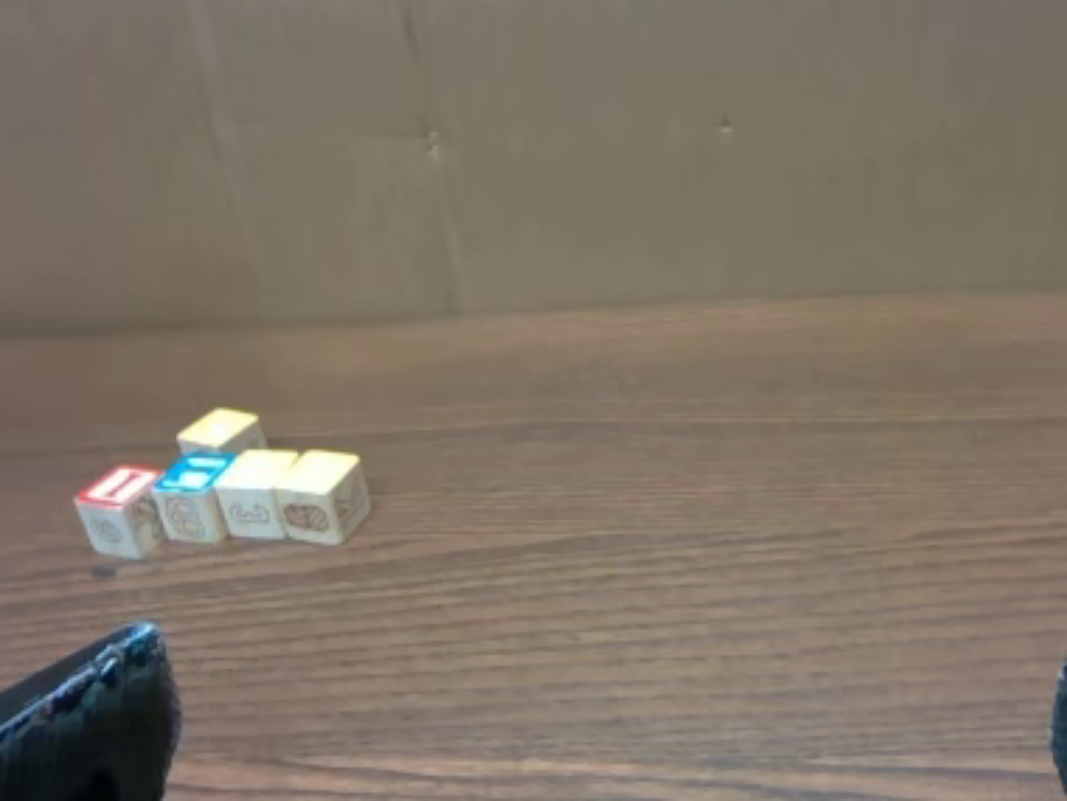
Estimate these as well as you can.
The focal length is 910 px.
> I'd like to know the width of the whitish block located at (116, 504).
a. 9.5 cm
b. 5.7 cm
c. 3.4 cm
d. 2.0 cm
c. 3.4 cm
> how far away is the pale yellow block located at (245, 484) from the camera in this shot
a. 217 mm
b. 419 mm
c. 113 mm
b. 419 mm
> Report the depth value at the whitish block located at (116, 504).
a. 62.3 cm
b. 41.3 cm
b. 41.3 cm
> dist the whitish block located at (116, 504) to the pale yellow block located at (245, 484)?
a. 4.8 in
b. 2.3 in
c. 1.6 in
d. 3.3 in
b. 2.3 in
